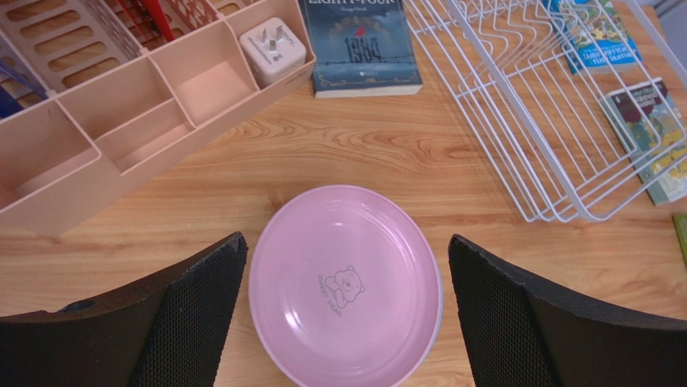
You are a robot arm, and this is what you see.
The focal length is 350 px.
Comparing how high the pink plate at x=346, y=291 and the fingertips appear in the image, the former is lower.
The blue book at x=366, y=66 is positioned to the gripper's right.
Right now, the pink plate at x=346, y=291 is 23.0 cm from the gripper tips.
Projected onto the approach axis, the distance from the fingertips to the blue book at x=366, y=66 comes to 34.1 cm.
